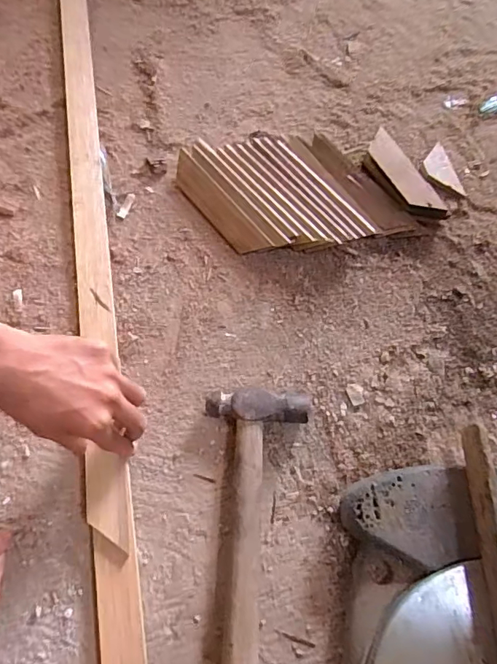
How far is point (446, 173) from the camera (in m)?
0.585
